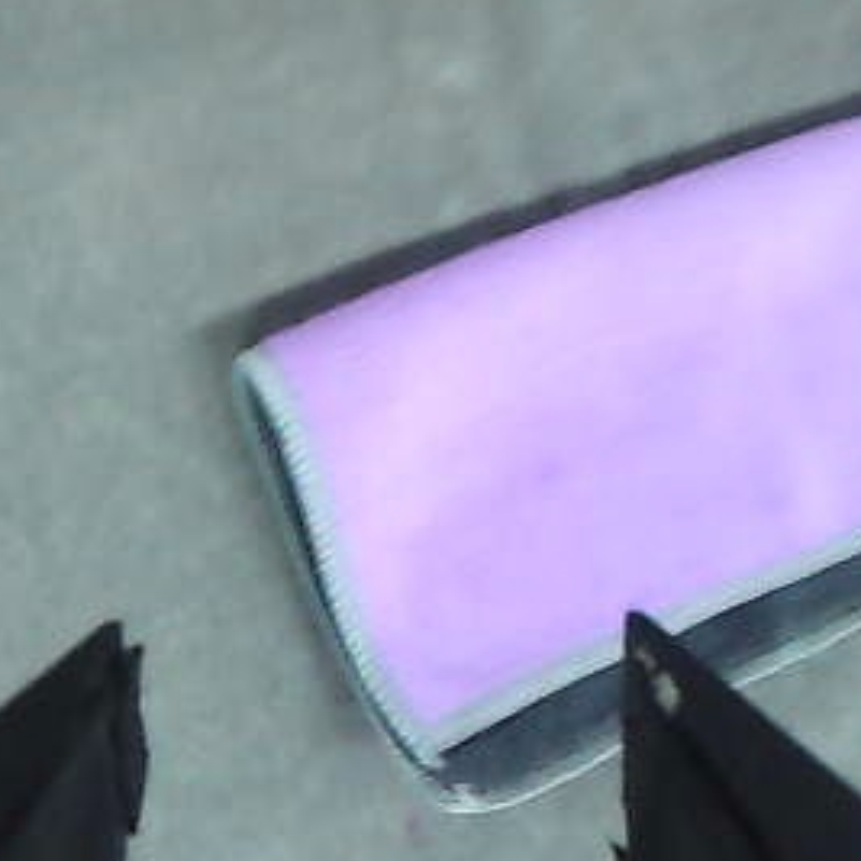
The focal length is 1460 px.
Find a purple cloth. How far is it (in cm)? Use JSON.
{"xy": [756, 366], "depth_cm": 36.2}
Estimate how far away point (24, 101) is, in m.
0.326
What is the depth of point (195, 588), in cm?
32.9
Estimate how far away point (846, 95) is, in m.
0.388
